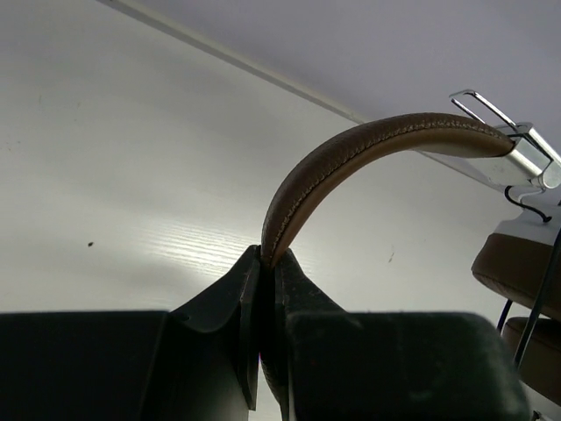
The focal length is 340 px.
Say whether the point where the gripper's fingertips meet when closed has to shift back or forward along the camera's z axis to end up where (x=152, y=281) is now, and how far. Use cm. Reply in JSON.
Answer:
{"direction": "forward", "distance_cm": 17.7}

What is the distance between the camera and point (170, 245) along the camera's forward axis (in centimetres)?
34.2

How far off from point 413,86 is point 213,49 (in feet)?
0.850

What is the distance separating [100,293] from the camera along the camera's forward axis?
30.3 centimetres

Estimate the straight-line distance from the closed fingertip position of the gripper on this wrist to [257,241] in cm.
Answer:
24.1

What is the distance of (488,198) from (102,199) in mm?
640

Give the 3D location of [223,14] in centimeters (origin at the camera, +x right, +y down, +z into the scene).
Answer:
(-6.6, -22.3, 37.7)

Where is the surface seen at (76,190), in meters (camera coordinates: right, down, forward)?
(-0.189, -0.023, 0.312)

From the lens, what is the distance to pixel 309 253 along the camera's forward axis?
16.52 inches

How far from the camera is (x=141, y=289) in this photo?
32.0 centimetres

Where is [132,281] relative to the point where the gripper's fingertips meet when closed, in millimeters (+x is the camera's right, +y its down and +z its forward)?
(-134, 45, 169)

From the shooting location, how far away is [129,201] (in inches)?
13.06

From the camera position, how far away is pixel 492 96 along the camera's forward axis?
0.442 metres

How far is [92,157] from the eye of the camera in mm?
324

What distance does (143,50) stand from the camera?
0.372 metres

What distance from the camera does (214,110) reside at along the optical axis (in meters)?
0.399

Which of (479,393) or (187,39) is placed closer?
(479,393)

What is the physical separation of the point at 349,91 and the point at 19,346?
0.489 metres

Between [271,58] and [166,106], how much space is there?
149mm

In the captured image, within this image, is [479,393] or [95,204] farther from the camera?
[95,204]

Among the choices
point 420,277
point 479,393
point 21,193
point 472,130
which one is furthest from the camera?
point 420,277

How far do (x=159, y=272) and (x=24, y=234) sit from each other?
0.116 metres

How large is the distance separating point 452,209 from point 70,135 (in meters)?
0.554

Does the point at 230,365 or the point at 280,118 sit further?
the point at 280,118

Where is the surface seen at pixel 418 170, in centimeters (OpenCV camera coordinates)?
(22.0, -7.3, 55.6)

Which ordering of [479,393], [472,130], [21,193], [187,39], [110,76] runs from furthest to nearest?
[187,39] → [110,76] → [21,193] → [472,130] → [479,393]

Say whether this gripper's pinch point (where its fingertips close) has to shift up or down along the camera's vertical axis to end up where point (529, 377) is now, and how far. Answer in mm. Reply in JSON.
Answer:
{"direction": "down", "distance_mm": 57}
